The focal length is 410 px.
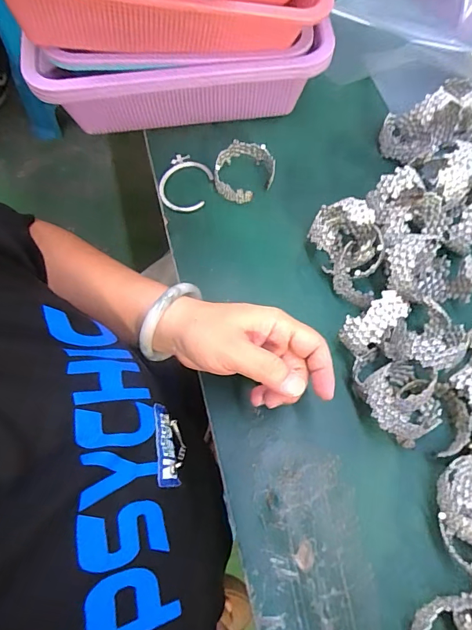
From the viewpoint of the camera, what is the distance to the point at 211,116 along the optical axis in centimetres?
46.2

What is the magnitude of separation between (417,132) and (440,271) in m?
0.186

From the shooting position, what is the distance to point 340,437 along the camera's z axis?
353 mm

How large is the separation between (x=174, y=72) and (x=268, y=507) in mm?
398

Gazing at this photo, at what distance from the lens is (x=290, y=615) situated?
0.996ft

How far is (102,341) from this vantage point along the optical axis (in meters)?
0.270

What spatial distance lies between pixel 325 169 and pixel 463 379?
266 mm

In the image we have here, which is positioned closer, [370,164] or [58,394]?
[58,394]

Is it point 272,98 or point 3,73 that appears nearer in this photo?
point 272,98

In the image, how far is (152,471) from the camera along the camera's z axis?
255 millimetres

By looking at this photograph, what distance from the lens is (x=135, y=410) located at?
260 mm

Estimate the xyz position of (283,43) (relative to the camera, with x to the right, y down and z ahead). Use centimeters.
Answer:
(4.7, -26.7, 40.5)

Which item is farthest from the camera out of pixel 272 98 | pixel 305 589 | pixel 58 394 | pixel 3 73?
pixel 3 73

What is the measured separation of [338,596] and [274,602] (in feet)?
0.157

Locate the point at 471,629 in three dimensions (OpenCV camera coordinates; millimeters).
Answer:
(153, 205, 268)

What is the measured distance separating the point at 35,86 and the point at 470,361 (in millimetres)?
453

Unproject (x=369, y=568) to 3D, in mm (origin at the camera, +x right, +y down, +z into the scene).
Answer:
(102, 195, 316)

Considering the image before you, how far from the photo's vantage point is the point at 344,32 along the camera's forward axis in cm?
50.6

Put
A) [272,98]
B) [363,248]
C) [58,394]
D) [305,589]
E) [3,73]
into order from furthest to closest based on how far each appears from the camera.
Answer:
[3,73], [272,98], [363,248], [305,589], [58,394]

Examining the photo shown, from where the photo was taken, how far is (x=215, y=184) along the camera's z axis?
1.402 feet

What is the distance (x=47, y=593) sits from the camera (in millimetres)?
179

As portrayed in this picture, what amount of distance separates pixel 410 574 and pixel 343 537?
5.5 centimetres

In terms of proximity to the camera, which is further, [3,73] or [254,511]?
[3,73]
